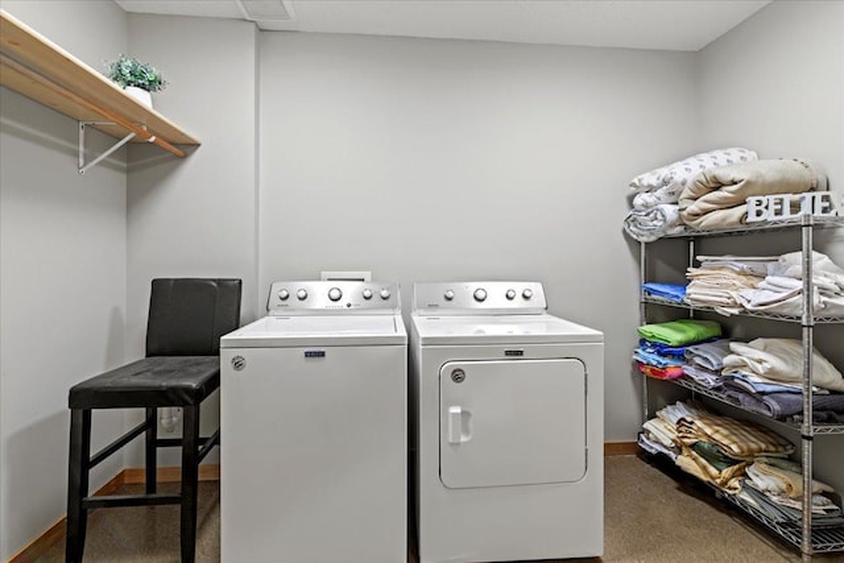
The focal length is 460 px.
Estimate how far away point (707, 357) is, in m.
2.182
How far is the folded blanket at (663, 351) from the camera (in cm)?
240.4
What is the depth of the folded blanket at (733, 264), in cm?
200.8
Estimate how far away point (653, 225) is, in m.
2.424
